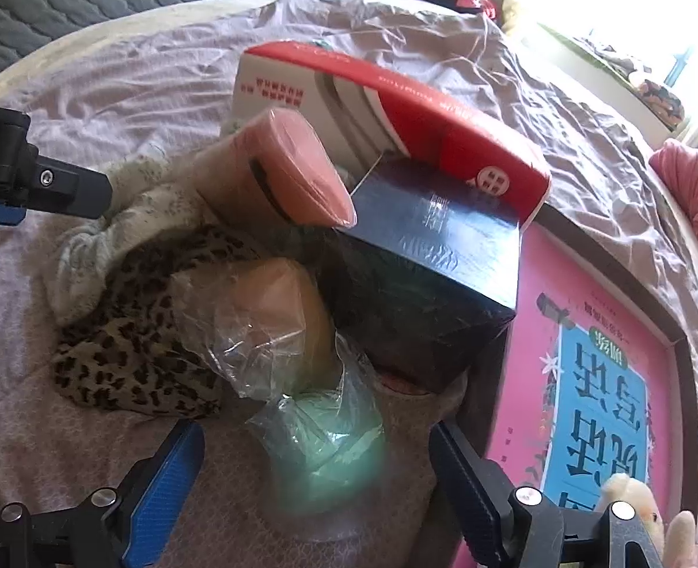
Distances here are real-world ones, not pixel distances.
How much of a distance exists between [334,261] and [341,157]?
2.89 inches

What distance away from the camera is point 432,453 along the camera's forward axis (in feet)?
0.357

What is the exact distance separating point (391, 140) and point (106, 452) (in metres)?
0.185

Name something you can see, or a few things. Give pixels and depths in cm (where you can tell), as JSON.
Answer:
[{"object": "pink packet", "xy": [292, 170], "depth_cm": 10.0}, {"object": "red-and-white box", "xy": [384, 102], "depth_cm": 15.9}, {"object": "pink book", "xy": [598, 350], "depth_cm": 20.2}, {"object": "dark blue box", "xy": [435, 245], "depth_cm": 12.7}, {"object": "leopard-print scrunchie", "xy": [142, 331], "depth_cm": 11.8}, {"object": "small teddy bear", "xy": [632, 501]}]

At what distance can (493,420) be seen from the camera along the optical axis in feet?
0.387

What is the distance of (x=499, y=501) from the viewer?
6.9 cm

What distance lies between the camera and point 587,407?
0.562 feet

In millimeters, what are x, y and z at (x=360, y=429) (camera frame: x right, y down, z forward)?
(4, 46, 107)

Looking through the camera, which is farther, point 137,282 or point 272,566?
point 137,282

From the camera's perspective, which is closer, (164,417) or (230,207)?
(164,417)

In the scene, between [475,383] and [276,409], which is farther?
[475,383]

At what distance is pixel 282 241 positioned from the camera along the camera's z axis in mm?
136

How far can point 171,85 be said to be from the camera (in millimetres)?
259

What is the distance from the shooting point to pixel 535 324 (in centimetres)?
19.4

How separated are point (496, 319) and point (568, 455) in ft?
0.350

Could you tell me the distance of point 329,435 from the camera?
99mm

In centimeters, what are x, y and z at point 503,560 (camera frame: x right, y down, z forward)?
(3.6, 5.8, 5.5)

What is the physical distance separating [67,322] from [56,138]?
18.3cm
